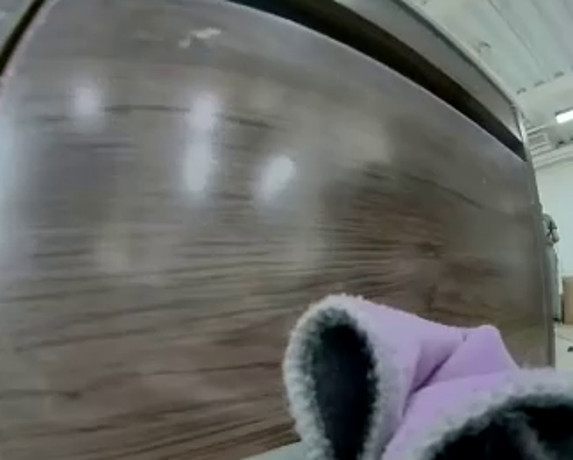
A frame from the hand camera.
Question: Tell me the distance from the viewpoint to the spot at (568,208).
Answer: 9.0 ft

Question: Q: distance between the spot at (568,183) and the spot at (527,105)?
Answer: 5.5 ft

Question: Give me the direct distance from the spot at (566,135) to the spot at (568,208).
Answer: 4.0 ft

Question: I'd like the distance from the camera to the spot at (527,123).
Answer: 9.3 ft

